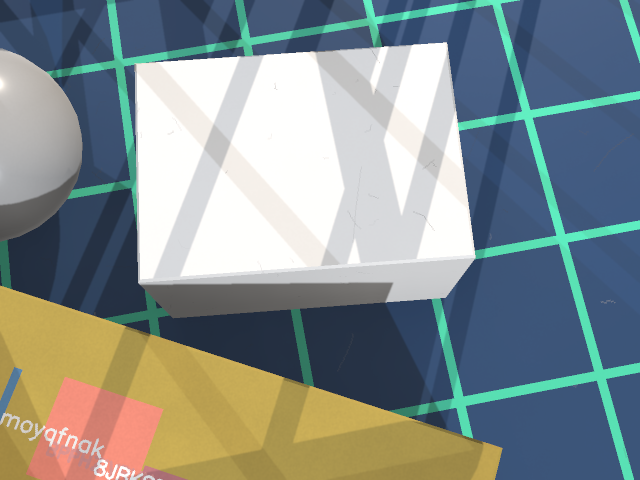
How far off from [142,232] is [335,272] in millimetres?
59

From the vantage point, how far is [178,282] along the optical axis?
239 mm

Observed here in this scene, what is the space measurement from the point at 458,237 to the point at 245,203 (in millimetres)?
64

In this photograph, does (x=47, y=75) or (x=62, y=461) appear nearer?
(x=62, y=461)

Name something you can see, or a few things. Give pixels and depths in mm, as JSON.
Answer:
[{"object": "box", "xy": [299, 180], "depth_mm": 244}]

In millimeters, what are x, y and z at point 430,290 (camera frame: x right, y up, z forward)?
(38, -17, 279)

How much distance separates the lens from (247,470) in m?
0.213

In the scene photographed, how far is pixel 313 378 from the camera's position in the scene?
0.287m

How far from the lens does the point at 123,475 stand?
212 millimetres

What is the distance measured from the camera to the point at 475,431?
0.282 m

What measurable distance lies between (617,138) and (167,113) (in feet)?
0.571

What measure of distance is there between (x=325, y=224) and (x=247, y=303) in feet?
0.172

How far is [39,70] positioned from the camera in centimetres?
26.9

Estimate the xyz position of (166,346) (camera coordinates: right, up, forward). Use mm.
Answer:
(-42, -29, 221)

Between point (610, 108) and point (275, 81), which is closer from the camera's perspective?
point (275, 81)

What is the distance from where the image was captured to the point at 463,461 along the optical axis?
8.40 inches

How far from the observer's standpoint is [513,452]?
28.0cm
